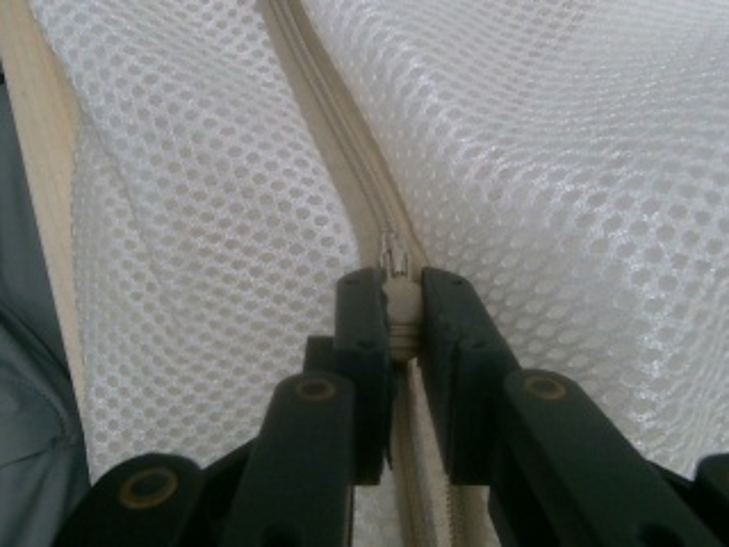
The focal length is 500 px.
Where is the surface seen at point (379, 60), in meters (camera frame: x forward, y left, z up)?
(0.097, -0.003, 0.042)

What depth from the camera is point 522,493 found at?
0.063 meters

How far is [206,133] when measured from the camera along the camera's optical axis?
95mm

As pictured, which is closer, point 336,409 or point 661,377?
point 336,409

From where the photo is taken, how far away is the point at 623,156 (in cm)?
11.7

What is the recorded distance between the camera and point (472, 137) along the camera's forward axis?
0.370 feet

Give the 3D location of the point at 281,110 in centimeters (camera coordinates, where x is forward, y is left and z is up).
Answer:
(9.9, 1.7, 3.3)

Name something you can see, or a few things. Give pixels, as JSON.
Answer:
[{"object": "mesh bag", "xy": [575, 172]}]

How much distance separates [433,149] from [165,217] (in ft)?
0.185

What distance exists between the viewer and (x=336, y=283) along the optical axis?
0.311 ft

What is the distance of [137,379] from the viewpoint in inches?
4.93

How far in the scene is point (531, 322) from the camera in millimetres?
105

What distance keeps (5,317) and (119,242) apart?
13.3 cm

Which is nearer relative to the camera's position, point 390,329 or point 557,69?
point 390,329

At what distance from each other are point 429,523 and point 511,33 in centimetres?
12.9

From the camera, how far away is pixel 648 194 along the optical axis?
112 mm

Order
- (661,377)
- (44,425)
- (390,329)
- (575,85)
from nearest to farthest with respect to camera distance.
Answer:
(390,329) < (661,377) < (575,85) < (44,425)

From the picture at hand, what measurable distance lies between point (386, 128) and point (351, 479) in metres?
0.067
